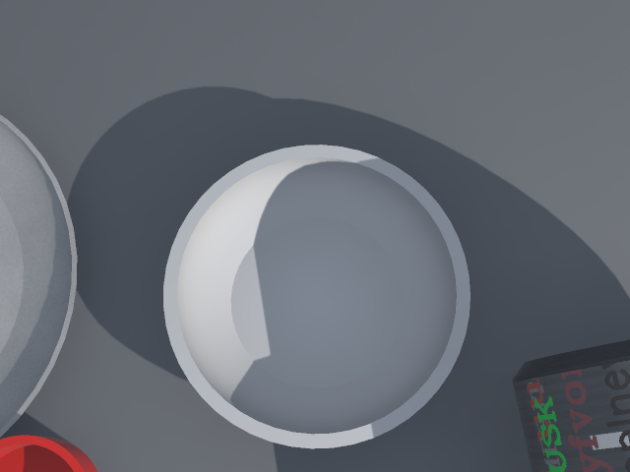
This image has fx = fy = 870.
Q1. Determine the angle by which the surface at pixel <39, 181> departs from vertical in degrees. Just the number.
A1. 64

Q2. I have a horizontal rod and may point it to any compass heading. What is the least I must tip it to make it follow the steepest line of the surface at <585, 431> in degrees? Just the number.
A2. 50

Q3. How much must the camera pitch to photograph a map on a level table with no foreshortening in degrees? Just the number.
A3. 13

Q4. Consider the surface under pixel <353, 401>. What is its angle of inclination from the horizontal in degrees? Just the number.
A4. 39

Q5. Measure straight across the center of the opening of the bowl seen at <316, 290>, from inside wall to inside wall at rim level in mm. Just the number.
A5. 85

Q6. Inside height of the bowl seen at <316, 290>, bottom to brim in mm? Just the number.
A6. 21

